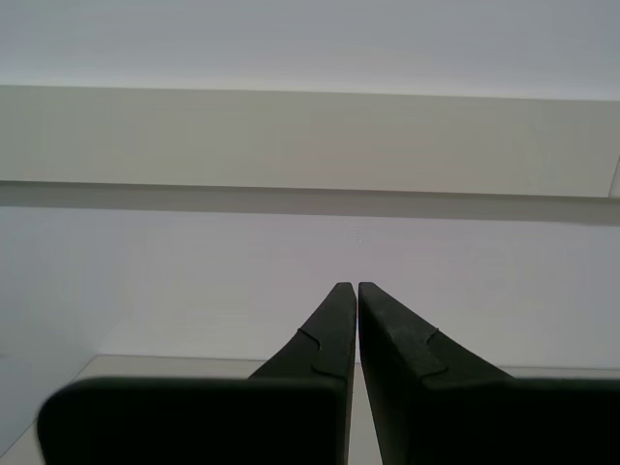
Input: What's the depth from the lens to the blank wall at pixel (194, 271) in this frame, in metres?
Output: About 0.561 metres
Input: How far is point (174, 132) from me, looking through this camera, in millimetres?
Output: About 465 millimetres
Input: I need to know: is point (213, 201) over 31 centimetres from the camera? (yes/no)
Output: Yes
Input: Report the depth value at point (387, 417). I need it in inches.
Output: About 3.0 inches
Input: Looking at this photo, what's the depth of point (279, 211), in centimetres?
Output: About 53.2 centimetres
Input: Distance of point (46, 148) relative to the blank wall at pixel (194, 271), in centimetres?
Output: About 24.3 centimetres
